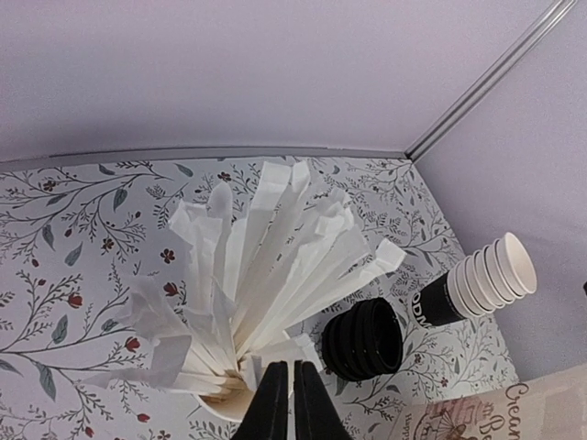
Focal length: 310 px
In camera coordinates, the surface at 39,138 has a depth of 29.8cm.
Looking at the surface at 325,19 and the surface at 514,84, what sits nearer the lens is the surface at 325,19.
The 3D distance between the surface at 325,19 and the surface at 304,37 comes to 3.4cm.
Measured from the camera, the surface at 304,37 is 34.9cm away.
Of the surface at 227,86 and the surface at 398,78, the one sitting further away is the surface at 398,78.
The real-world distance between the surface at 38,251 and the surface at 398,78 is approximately 58.2cm.
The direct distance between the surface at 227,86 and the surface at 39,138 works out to 25.7cm.
